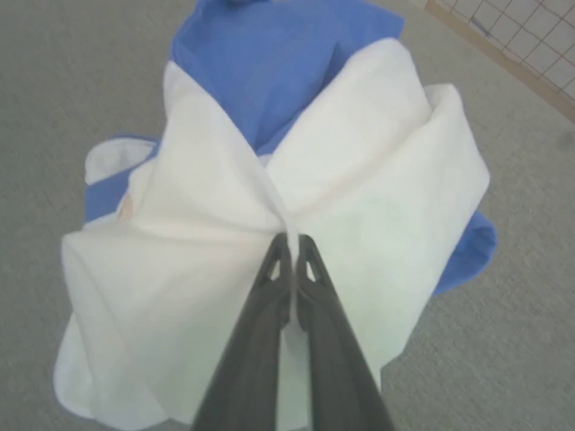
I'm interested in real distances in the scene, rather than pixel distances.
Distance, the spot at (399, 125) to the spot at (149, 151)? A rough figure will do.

Roughly 13 centimetres in a straight line.

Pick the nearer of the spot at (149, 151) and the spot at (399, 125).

Closer: the spot at (399, 125)

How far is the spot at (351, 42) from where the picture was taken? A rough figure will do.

15 centimetres.

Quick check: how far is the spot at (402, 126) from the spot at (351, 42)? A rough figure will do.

I'd say 5 centimetres.

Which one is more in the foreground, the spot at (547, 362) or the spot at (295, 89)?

The spot at (295, 89), by the look of it.

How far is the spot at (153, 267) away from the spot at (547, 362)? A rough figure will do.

I get 21 centimetres.

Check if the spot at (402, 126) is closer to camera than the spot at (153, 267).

No

